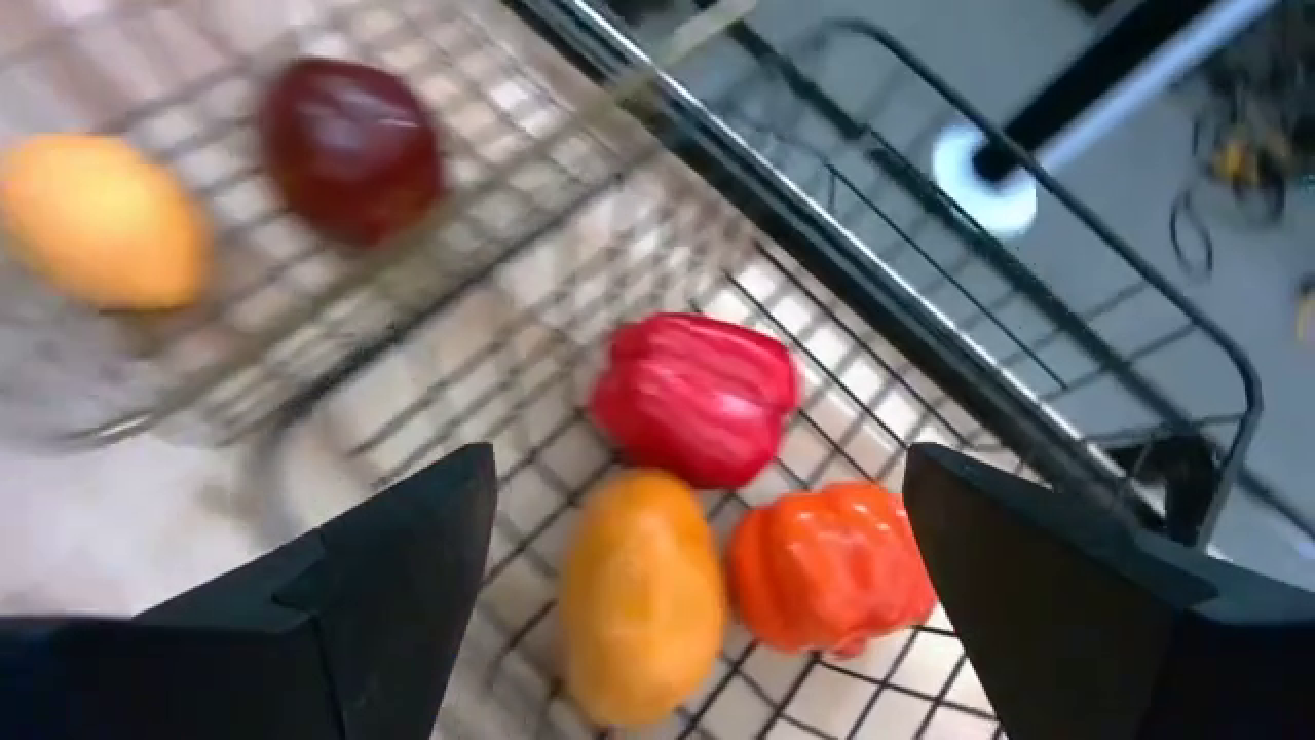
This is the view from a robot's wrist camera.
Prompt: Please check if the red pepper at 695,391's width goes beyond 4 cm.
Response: yes

